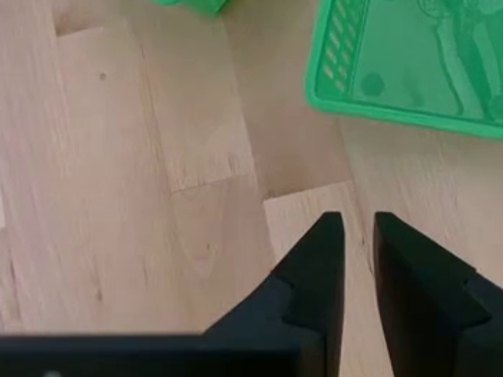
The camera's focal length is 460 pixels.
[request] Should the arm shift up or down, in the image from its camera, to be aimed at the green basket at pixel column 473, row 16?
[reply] up
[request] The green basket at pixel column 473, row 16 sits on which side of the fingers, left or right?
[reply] right
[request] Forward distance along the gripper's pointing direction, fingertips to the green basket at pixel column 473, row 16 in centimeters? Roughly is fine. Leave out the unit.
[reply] 15
